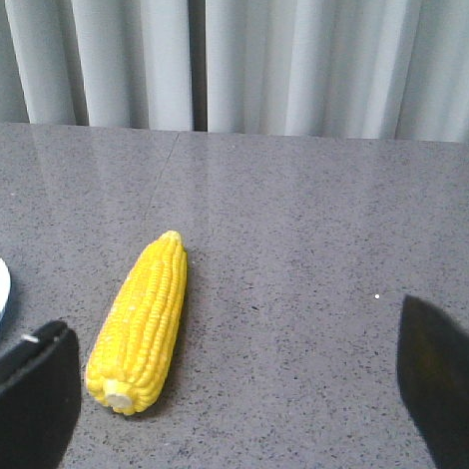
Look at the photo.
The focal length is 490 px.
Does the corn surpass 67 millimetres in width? no
